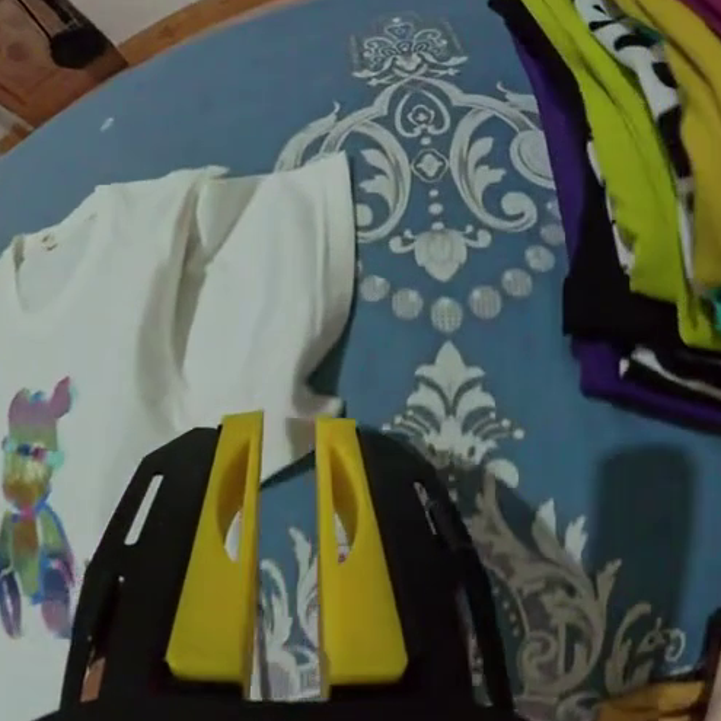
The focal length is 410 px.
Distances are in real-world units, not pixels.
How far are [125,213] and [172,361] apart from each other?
23.6 cm

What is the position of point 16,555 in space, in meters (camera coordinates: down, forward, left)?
(0.217, 0.327, 0.401)

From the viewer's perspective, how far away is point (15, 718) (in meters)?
0.26

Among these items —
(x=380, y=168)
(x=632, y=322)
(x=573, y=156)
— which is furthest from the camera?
(x=380, y=168)

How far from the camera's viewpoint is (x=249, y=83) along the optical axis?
1.505 ft

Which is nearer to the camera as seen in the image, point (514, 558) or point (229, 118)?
point (514, 558)

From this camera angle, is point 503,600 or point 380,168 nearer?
point 503,600

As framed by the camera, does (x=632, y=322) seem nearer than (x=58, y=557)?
Yes

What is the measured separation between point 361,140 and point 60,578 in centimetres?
53.7

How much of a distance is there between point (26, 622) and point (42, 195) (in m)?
0.67

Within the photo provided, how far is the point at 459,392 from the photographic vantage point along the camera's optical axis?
27.6 centimetres

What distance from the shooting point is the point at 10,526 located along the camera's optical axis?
1.124 ft

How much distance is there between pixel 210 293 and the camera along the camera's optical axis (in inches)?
14.13

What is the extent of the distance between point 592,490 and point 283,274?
28.5 cm

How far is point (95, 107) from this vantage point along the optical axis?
0.59 metres

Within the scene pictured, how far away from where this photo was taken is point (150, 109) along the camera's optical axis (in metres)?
0.51

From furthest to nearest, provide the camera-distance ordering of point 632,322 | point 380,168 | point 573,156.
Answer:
point 380,168
point 573,156
point 632,322

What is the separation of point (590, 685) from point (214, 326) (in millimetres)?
401

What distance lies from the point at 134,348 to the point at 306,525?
249 mm

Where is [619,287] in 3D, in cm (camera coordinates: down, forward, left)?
(-3.9, 17.9, -12.6)

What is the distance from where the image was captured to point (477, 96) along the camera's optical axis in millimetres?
360

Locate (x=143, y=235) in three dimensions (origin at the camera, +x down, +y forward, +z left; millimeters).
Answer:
(-151, 415, 239)

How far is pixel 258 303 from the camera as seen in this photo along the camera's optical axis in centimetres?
34.1
